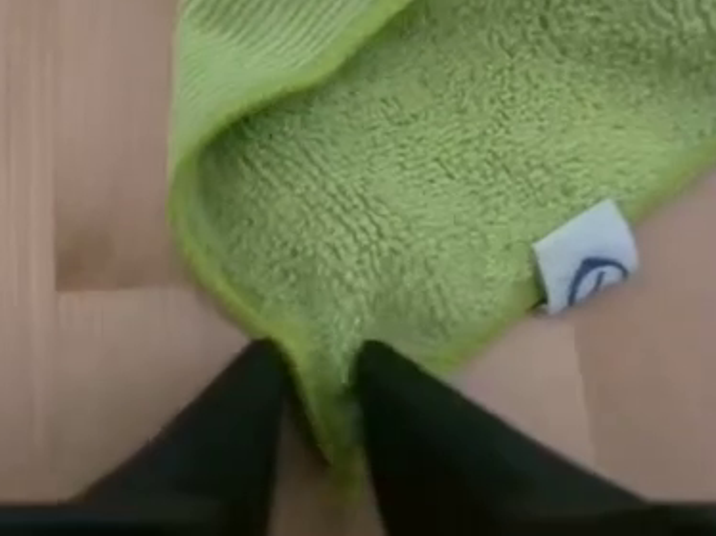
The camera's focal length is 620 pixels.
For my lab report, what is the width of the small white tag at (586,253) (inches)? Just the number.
0.5

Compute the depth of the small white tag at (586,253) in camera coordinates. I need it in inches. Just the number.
4.1

